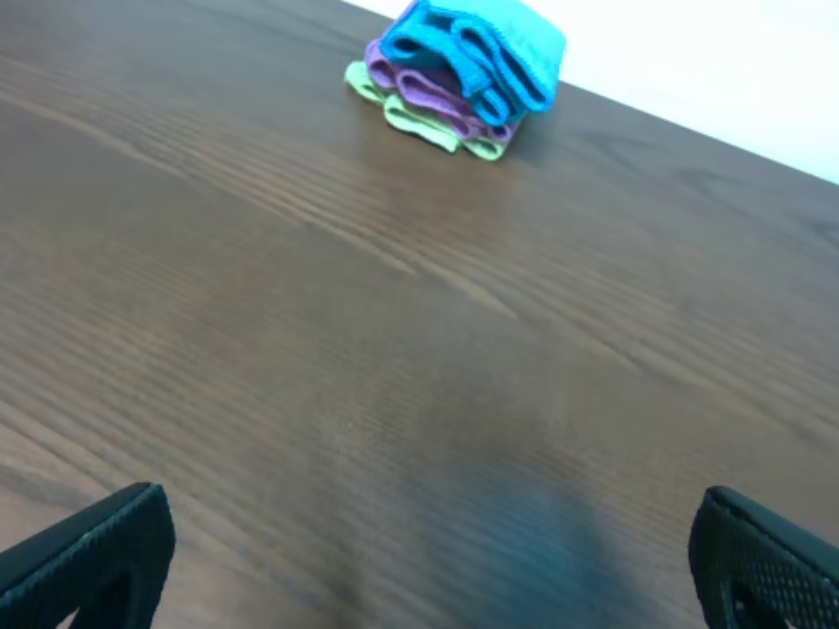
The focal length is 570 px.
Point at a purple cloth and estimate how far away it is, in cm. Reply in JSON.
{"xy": [429, 88], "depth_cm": 39.8}
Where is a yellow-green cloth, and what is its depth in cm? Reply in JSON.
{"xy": [409, 119], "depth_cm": 42.5}
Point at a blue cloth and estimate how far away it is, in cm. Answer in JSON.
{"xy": [486, 37], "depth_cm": 35.0}
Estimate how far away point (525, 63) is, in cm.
36.4
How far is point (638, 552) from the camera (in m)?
0.241
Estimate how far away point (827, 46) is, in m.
0.505
